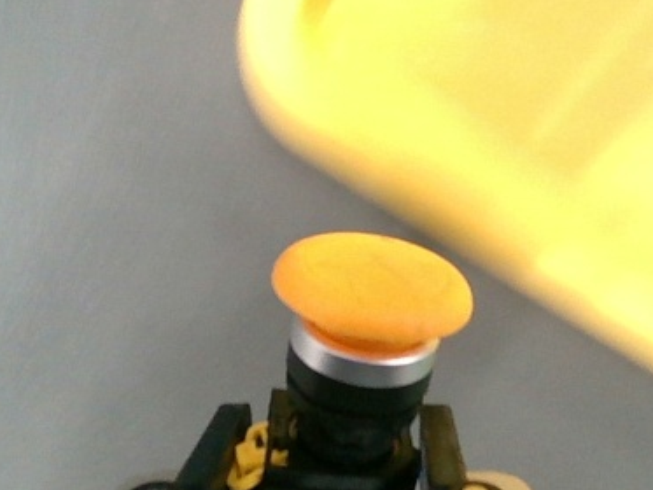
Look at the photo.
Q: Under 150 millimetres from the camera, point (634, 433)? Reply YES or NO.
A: NO
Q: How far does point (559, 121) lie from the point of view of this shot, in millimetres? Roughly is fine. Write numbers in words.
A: two hundred twenty-four millimetres
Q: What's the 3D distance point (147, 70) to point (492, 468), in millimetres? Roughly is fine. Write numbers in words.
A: two hundred ten millimetres
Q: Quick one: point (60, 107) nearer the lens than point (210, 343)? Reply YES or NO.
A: YES
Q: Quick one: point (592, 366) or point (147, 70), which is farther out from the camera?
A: point (592, 366)
